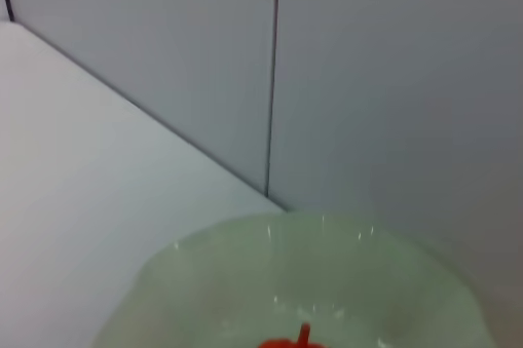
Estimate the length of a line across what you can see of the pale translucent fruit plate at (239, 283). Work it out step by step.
Actual size ≈ 21.0 cm
Edges: (99, 336), (489, 336)
Size in the image = 489 − 99 = 390 px
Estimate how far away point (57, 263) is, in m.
0.432
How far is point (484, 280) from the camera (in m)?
0.386
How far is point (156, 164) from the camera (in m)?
0.525
